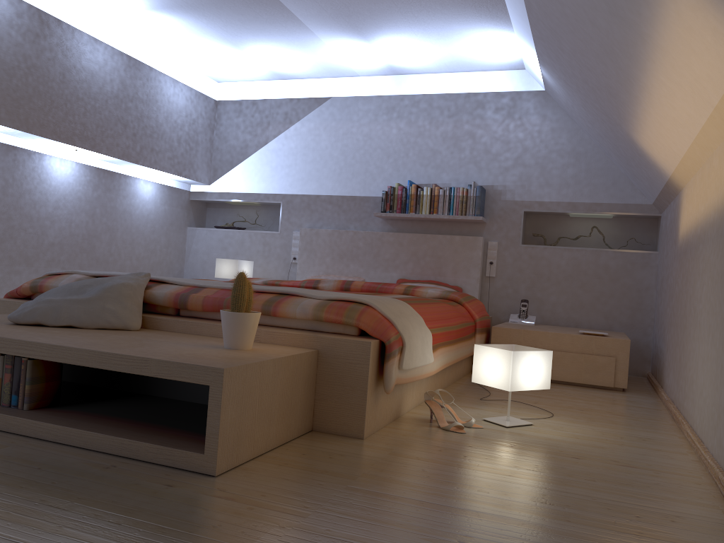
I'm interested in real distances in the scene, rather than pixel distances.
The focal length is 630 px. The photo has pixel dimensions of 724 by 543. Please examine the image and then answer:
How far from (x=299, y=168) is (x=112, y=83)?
5.66ft

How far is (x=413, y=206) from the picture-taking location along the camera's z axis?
5.18 metres

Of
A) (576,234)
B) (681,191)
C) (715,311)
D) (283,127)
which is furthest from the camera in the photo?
(283,127)

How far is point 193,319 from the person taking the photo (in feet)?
8.63

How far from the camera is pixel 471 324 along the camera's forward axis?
396 centimetres

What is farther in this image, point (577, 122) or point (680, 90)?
point (577, 122)

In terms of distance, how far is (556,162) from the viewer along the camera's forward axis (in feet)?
16.4

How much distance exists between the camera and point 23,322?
241 cm

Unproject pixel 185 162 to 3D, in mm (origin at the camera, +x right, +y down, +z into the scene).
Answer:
(-1615, -1000, 5741)

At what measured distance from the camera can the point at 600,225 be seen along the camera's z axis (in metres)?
5.15

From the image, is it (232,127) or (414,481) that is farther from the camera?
(232,127)

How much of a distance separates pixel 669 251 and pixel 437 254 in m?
1.80

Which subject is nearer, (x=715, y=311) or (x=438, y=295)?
(x=715, y=311)

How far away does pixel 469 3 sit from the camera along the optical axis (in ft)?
13.1

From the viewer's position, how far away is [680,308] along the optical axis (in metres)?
3.34

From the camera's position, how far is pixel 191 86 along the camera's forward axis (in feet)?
18.9

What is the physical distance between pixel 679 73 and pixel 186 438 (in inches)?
85.7

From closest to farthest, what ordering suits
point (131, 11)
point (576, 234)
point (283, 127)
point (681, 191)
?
point (681, 191) < point (131, 11) < point (576, 234) < point (283, 127)

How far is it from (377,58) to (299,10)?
98 centimetres

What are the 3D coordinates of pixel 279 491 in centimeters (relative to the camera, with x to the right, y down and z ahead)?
(-22, 59, 168)

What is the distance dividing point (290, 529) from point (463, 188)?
13.0 ft

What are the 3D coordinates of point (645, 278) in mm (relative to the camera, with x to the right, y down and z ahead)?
(2145, 56, 4749)

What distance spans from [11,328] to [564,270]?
3.93 metres
